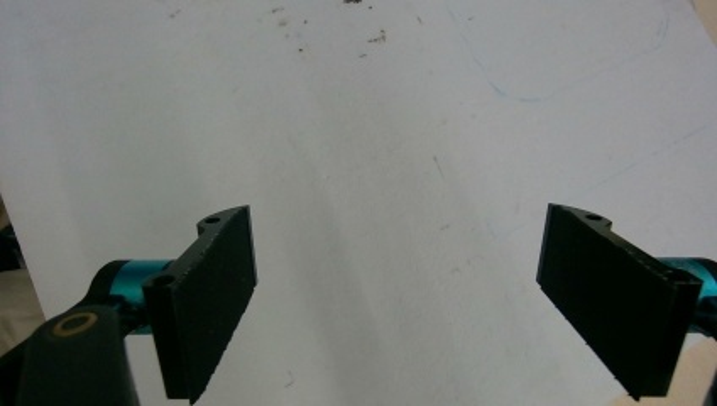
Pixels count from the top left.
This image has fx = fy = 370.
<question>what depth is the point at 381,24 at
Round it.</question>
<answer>Roughly 10 in</answer>
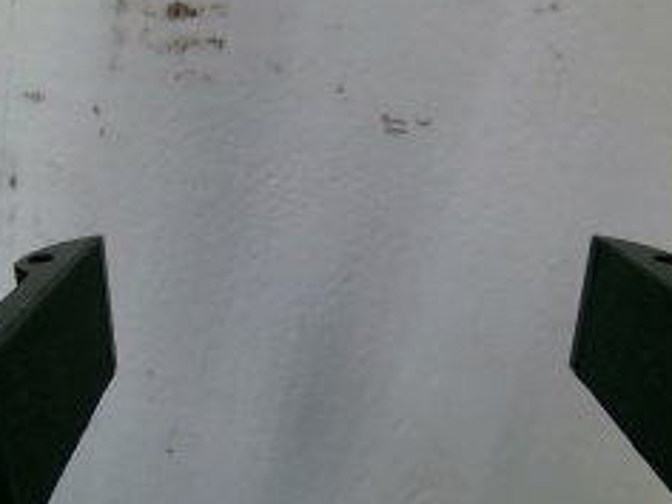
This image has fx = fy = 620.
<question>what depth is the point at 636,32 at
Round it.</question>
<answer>Roughly 8 in</answer>
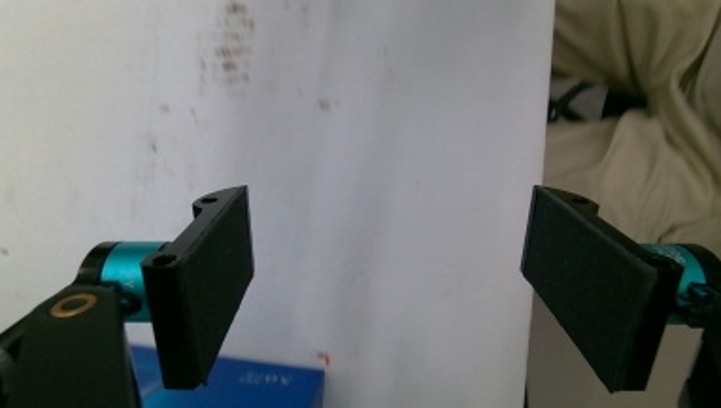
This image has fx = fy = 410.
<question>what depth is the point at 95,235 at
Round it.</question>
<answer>Roughly 12 in</answer>
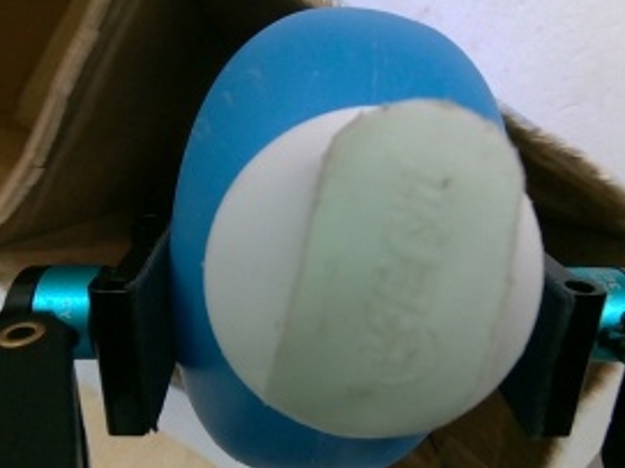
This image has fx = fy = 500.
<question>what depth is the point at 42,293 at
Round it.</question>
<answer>Roughly 3 in</answer>
